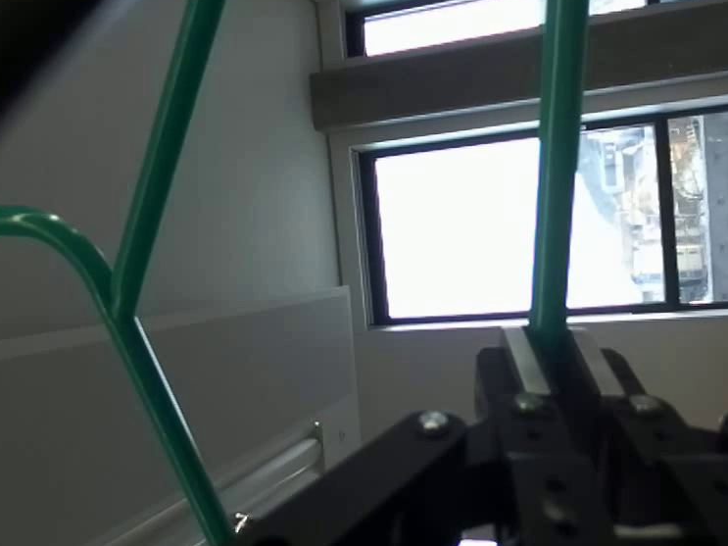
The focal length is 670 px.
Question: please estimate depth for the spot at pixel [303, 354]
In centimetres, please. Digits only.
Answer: 228.9

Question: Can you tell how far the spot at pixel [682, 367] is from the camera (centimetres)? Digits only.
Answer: 317.1

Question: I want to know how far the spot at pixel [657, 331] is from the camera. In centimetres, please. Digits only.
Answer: 322.0

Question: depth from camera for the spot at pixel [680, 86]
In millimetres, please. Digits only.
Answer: 3094

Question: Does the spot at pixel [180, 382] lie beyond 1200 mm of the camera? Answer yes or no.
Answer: Yes

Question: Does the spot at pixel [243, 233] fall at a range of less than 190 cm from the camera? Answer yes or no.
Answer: No

